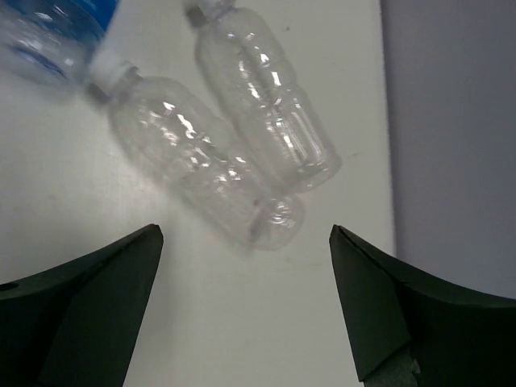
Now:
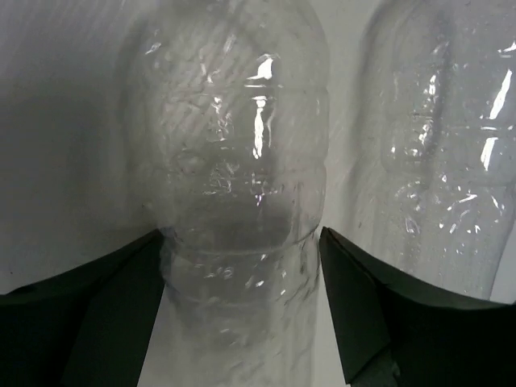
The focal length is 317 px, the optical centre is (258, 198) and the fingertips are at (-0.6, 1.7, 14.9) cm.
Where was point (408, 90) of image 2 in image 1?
[231, 76]
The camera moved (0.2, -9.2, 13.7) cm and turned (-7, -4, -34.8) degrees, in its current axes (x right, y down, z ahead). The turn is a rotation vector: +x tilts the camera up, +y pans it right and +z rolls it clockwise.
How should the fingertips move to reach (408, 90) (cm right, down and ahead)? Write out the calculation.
Match in image 1: (231, 76)
Lens distortion: small
Corrected for the turn = (231, 76) rotated by (7, 4, 34.8) degrees = (342, 44)
Disparity in x = 342 − 408 = -66 px
Pixels from centre = 342 − 258 = 84 px
Depth = (focal length × move right − pixels from centre × move ahead) ÷ disparity = (317 × 0.2 − 84 × 13.7) ÷ (-66) = (63.4 − 1150.8) ÷ (-66) = -1087.4 ÷ (-66) = 16.5 cm
Right of the camera = (x − centre x) × depth ÷ focal length = (408 − 258) × 16.5 ÷ 317 = 7.8 cm
Down from the camera = (y − centre y) × depth ÷ focal length = (90 − 198) × 16.5 ÷ 317 = -5.6 cm
From the fingertips = (right, down, depth) − fingertips = (7.8, -5.6, 16.5) − (-0.6, 1.7, 14.9) = (8.4, -7.3, 1.6) cm
Would closing now pinch that exact spot? no
